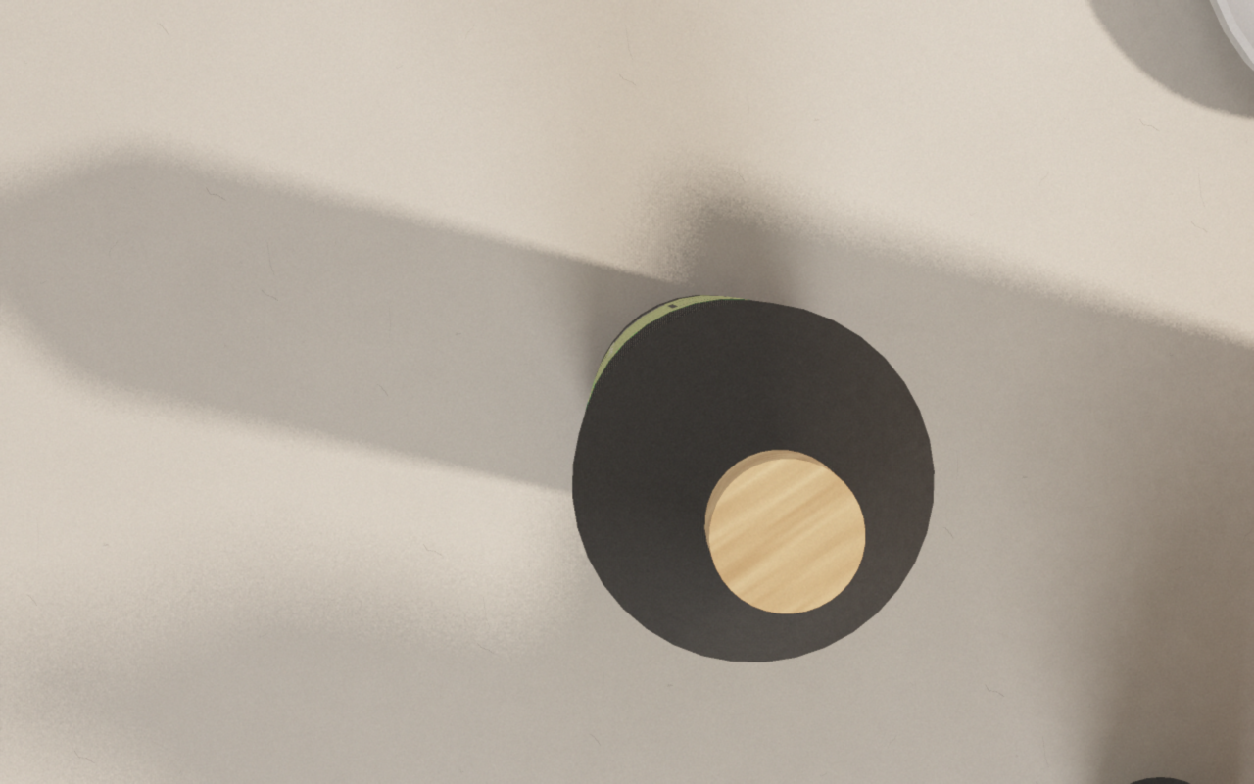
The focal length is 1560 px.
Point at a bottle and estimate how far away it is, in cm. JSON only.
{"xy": [749, 477], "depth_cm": 29.9}
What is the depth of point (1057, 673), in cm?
61.8
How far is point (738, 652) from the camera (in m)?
0.372
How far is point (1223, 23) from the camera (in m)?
0.560
